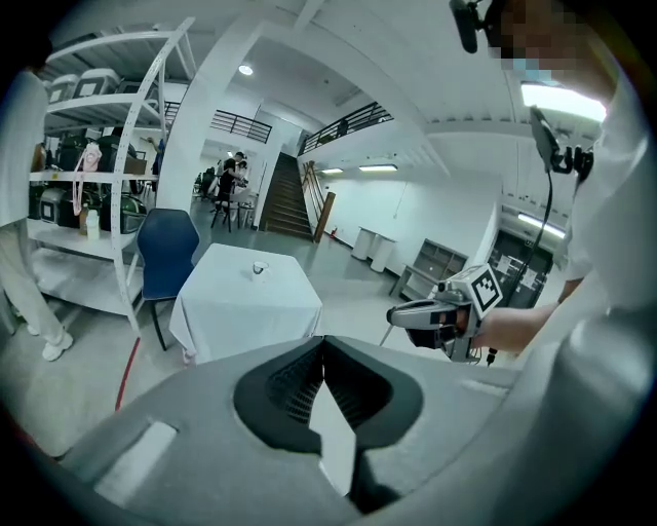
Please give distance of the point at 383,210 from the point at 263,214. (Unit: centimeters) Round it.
roughly 291 centimeters
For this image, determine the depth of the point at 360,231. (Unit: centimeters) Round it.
roughly 380 centimeters
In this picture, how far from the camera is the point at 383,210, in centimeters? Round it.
roughly 378 centimeters
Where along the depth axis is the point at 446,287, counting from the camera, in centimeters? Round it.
roughly 24 centimeters
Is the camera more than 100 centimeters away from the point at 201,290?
no
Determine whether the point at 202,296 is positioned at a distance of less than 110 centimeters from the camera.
yes
